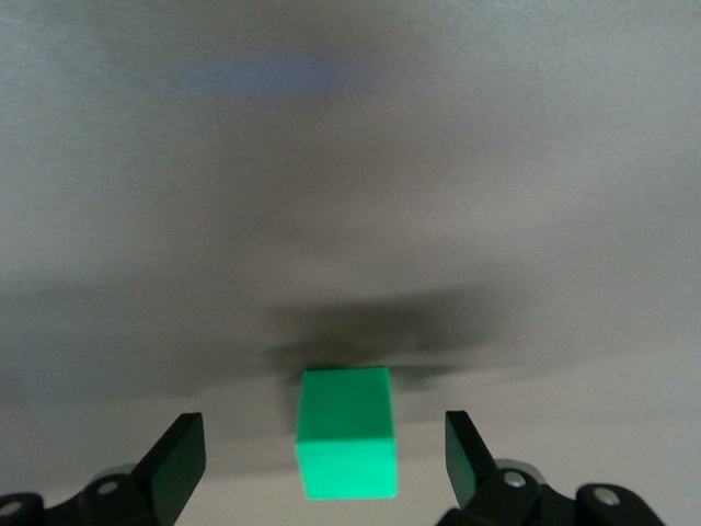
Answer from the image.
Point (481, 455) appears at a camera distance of 11.8 cm.
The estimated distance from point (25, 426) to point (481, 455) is 20.5 cm.
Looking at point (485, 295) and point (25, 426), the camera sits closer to point (485, 295).
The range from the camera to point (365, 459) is 15.3 cm.
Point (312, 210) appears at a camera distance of 14.1 cm.
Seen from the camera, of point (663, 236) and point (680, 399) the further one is point (680, 399).
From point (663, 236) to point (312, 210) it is 12.2 cm.
